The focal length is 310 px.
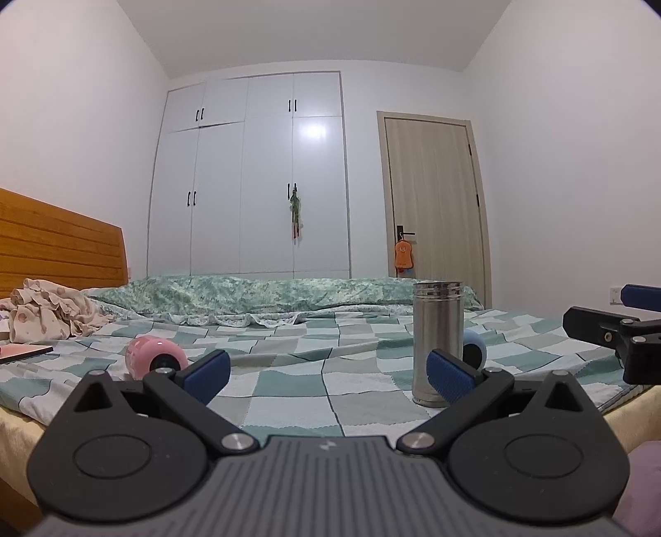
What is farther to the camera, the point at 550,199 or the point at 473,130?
the point at 473,130

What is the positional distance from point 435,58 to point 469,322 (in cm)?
280.1

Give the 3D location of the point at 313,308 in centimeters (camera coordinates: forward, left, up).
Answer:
(114.8, 7.1, -12.9)

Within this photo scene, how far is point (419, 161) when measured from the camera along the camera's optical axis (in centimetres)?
246.1

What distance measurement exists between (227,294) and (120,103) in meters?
1.888

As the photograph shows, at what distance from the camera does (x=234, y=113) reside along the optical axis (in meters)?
2.426

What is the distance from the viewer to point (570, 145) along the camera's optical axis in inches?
52.50

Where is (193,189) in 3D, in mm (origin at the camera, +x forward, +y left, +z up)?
(2384, 1189, 723)

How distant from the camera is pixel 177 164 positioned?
2391mm

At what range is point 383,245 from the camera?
2.411 metres

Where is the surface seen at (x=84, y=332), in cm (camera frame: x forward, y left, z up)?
(75.2, 80.9, -19.0)

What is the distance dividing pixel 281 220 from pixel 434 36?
2.190 metres

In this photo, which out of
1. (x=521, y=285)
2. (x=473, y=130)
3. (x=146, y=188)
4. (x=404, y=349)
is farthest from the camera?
(x=473, y=130)

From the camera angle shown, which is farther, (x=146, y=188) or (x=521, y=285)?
(x=146, y=188)

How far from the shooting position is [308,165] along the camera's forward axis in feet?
7.949

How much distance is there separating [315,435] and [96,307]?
1161 mm

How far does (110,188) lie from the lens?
1770 mm

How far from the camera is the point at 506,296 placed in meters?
2.241

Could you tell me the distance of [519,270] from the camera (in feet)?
6.753

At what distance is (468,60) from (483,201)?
1.500 meters

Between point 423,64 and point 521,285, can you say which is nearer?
point 521,285

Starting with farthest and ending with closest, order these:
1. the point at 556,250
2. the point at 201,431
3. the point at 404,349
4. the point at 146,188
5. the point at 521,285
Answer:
1. the point at 146,188
2. the point at 521,285
3. the point at 556,250
4. the point at 404,349
5. the point at 201,431

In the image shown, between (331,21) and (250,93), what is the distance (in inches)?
39.52
